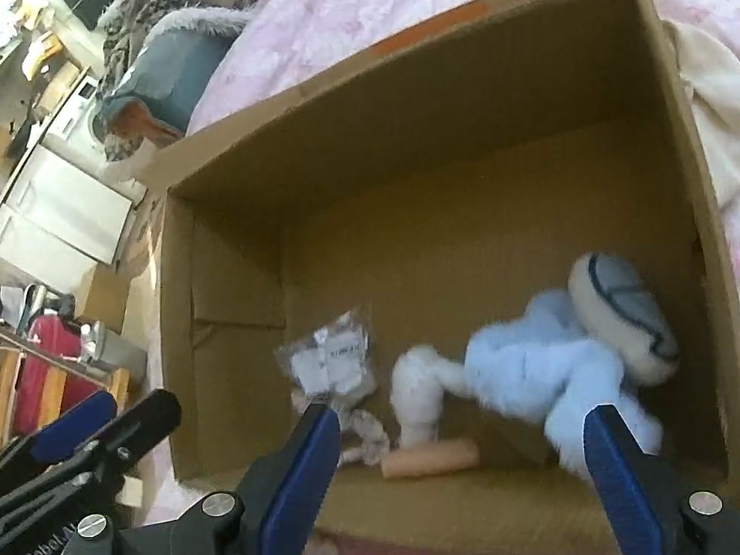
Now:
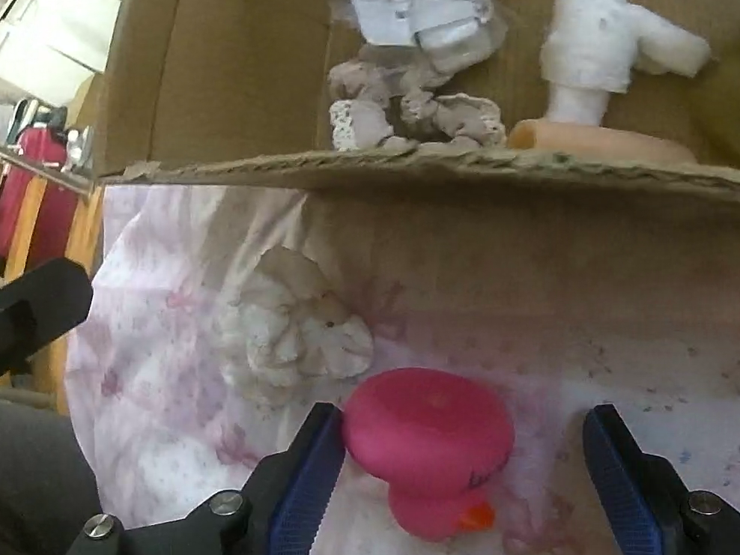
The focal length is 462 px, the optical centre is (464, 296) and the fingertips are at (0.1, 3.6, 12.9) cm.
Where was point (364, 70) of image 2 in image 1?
[309, 400]
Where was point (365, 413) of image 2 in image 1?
out of view
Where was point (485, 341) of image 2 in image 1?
out of view
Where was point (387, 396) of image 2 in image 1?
out of view
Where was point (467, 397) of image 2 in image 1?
out of view
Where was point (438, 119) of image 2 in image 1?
[355, 427]
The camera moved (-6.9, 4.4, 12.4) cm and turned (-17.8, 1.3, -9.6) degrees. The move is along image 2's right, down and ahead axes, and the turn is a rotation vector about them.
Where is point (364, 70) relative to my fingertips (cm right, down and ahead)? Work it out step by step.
Same point in image 1: (309, 400)
Lens distortion: too large to triangulate
Estimated depth ≈ 14.8 cm
Right of the camera ≈ -3.6 cm
Down from the camera ≈ -8.1 cm
From the fingertips = (right, down, depth) − fingertips = (-3.6, -8.1, 14.8) − (0.1, 3.6, 12.9) = (-3.7, -11.7, 1.9) cm
Is that point where the fingertips would close? no
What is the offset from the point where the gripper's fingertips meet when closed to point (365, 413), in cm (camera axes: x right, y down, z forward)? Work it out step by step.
Same point in image 1: out of view, so can't triangulate
Estimated depth ≈ 11.0 cm
Right of the camera ≈ -2.5 cm
Down from the camera ≈ 2.9 cm
From the fingertips = (right, down, depth) − fingertips = (-2.5, 2.9, 11.0) − (0.1, 3.6, 12.9) = (-2.6, -0.7, -1.9) cm
Is that point where the fingertips would close? maybe
